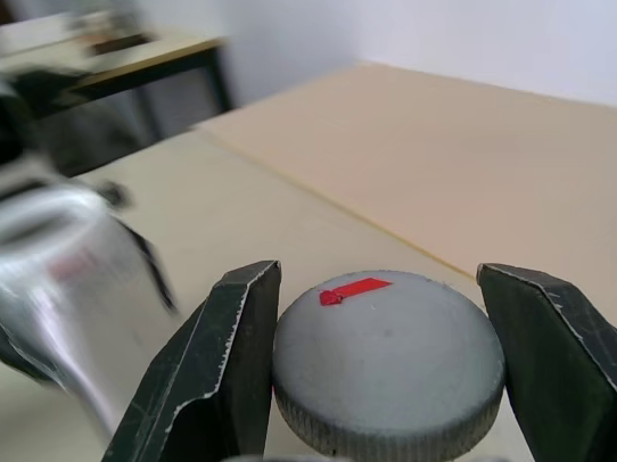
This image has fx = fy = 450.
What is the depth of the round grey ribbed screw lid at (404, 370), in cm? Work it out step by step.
Real span: about 4.2 cm
Edge pixels: (273, 370), (503, 370)
Span in the image = 503 - 273 = 230 px
Depth = focal length * real span / span in the image = 450 * 4.2 / 230 = 8.2 cm
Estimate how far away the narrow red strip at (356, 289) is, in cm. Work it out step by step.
Real span: about 1.5 cm
Edge pixels: (320, 300), (385, 281)
Span in the image = sqrt((385 - 320)^2 + (300 - 281)^2) = 68 px
Depth = focal length * real span / span in the image = 450 * 1.5 / 68 = 9.9 cm
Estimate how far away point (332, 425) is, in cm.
7.3
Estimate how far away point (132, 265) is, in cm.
15.5
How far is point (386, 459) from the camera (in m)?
0.071
